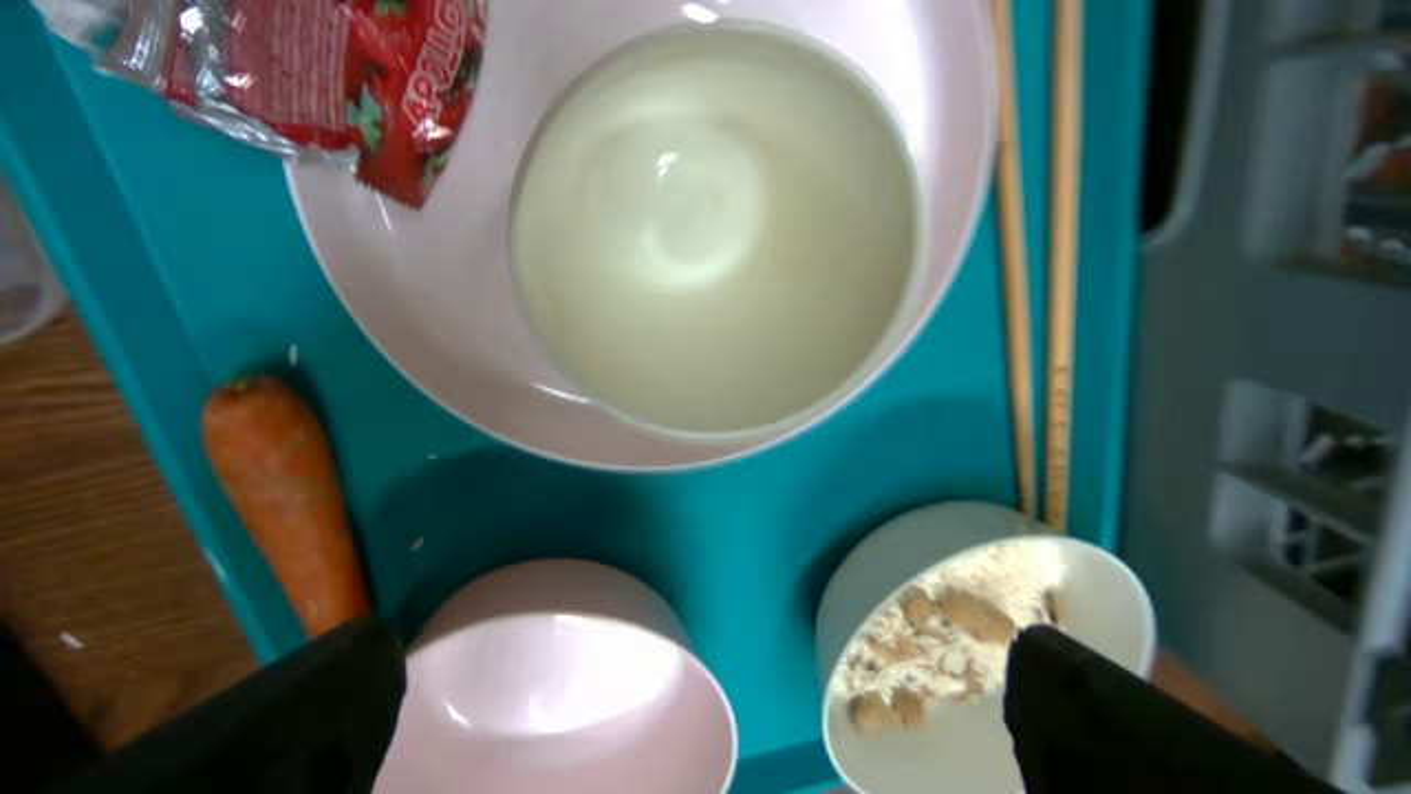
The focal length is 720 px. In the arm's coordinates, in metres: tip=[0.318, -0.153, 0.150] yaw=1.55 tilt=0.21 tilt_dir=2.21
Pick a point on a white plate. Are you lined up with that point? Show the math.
White plate: pixel (413, 263)
Going straight down, the gripper lands at: (631, 359)
Gap right in the image ~ -0.061 m
Gap up in the image ~ 0.032 m
Image right, in the arm's axes = (cos(yaw), sin(yaw)) = (cos(1.55), sin(1.55)) = (0.021, 1.000)
Image up, in the arm's axes = (-sin(yaw), cos(yaw)) = (-1.000, 0.021)
Move = gap right * image right + gap up * image up = -0.061 * (0.021, 1.000) + 0.032 * (-1.000, 0.021) = (-0.033, -0.060) m
Target = tip + move = (0.318, -0.153) + (-0.033, -0.060) = (0.285, -0.213) m
Length of the move = sqrt((-0.033)**2 + (-0.060)**2) = 0.068 m
Lined up (within 0.02 m)? 0.068 >= 0.02, so no
